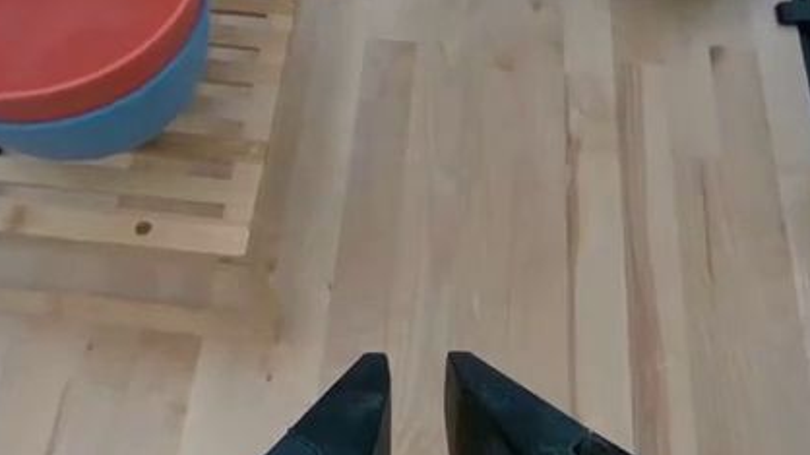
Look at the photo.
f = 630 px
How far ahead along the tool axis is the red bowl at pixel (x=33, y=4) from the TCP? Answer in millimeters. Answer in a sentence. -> Counting only the direction the gripper points, the red bowl is ahead of the jaw tips by 259 mm.
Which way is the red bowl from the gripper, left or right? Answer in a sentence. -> To grasp the red bowl, the jaws have to slide left.
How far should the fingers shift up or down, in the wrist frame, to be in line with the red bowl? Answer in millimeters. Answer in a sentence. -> In the wrist view, the vertical jog that puts the tool tip in line with the red bowl is 76 mm up.
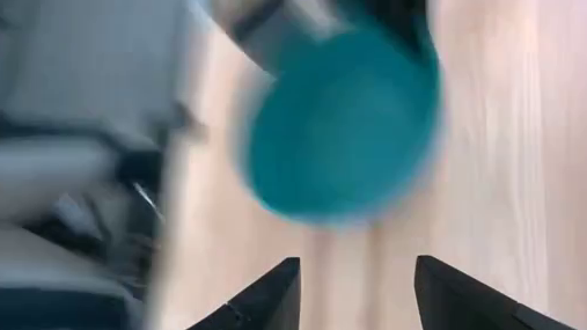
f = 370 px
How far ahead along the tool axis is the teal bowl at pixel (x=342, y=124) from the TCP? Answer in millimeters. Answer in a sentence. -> Counting only the direction the gripper points, the teal bowl at pixel (x=342, y=124) is ahead of the jaw tips by 157 mm.
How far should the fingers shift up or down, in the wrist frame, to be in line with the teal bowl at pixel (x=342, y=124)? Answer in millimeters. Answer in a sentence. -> In the wrist view, the vertical jog that puts the tool tip in line with the teal bowl at pixel (x=342, y=124) is 20 mm up.
